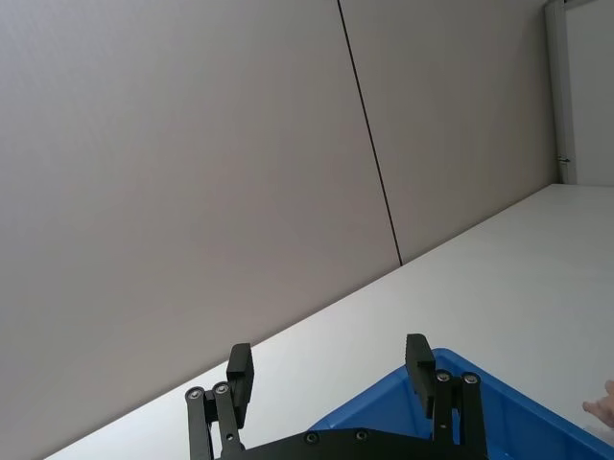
### Find which of the spot at pixel (283, 269) and the spot at pixel (568, 201) lies farther from the camera. Use a full sentence.
Looking at the spot at pixel (283, 269) and the spot at pixel (568, 201), the one further back is the spot at pixel (568, 201).

### Find which of the spot at pixel (269, 293) and the spot at pixel (127, 109) lies farther from the camera. Use a full sentence.
Looking at the spot at pixel (269, 293) and the spot at pixel (127, 109), the one further back is the spot at pixel (269, 293).

### Find the distance between the spot at pixel (392, 52) and the camera. Use a full sentence.
From where the picture was taken, the spot at pixel (392, 52) is about 58.1 cm away.

### Check which of the spot at pixel (367, 262) and the spot at pixel (259, 219) is farther from the camera. Use a full sentence.
Of the spot at pixel (367, 262) and the spot at pixel (259, 219), the more remote from the camera is the spot at pixel (367, 262).

### Estimate how far the spot at pixel (568, 201) lies from the spot at pixel (127, 109) in the physical scene. Use a full sentence.
A straight line from the spot at pixel (127, 109) to the spot at pixel (568, 201) would be 76.0 cm long.

### Find the real distance, not the image one, between the spot at pixel (259, 219) and the spot at pixel (283, 269). Use a full sentence.
From the spot at pixel (259, 219) to the spot at pixel (283, 269) it is 8.4 cm.

